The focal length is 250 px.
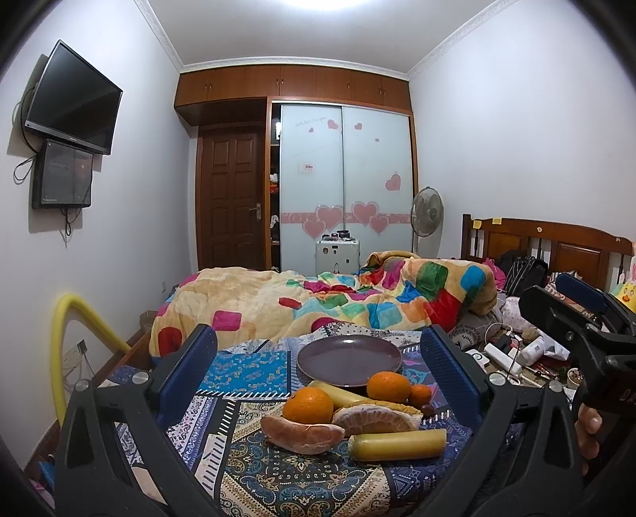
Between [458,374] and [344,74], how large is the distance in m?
2.798

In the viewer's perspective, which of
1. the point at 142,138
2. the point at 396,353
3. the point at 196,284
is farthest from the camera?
the point at 142,138

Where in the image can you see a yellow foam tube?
[57, 350]

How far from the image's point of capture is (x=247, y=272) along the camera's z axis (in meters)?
1.164

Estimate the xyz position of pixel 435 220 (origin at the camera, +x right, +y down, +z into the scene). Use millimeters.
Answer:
(995, -305, 1911)

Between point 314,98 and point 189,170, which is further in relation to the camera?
point 189,170

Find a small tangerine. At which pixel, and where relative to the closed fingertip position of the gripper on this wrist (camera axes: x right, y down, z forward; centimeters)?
[420, 395], offset (14.5, 16.1, 15.4)

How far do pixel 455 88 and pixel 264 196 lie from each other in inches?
78.85

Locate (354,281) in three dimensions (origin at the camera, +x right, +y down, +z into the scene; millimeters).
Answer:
(190, 132, 1276)

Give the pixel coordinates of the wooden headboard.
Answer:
(557,243)

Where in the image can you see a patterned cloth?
(278, 477)

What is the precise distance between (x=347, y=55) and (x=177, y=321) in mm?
2675

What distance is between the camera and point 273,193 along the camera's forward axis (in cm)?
224.2

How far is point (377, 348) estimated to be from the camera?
0.466 meters

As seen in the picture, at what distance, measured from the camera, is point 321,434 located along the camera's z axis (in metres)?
0.216

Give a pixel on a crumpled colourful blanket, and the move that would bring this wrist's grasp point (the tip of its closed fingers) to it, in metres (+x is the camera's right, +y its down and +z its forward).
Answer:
(338, 302), offset (0.073, 0.134, 0.752)

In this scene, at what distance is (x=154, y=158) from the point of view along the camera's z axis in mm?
1649

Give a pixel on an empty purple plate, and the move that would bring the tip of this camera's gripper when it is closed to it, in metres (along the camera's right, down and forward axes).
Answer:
(349,360), offset (0.059, 0.165, 0.309)

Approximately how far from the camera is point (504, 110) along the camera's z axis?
105.8cm

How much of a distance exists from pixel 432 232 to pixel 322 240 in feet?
3.204

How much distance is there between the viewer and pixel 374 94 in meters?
2.137

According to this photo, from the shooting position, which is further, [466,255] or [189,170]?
[189,170]

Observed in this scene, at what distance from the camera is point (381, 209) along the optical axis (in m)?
2.351
